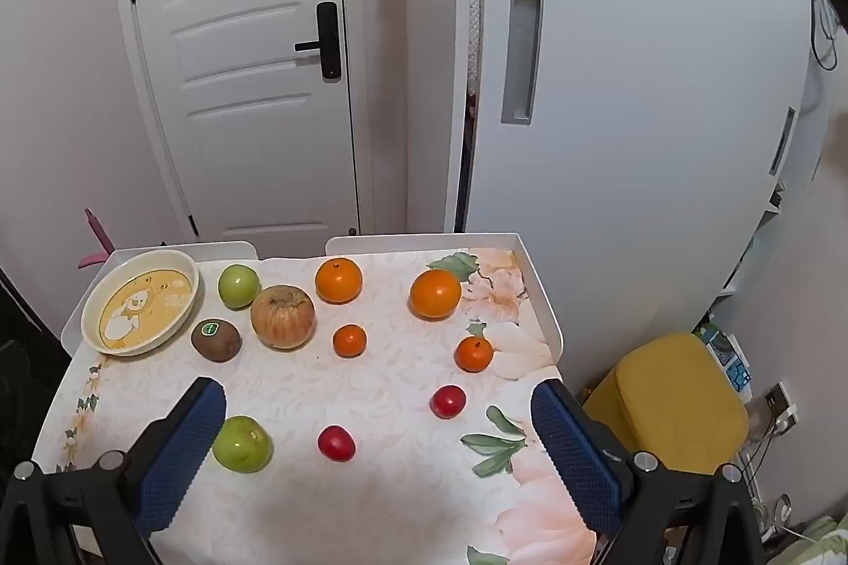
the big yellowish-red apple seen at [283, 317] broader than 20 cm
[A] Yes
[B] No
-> [B] No
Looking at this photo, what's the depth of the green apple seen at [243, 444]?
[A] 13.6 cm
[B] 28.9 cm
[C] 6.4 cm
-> [B] 28.9 cm
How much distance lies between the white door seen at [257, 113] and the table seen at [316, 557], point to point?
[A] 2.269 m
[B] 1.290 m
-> [B] 1.290 m
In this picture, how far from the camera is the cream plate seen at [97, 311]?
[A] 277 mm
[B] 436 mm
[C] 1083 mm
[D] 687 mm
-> [B] 436 mm
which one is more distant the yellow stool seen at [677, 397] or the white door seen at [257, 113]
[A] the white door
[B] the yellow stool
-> [A] the white door
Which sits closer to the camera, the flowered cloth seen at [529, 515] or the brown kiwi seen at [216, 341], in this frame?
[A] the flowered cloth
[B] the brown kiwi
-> [A] the flowered cloth
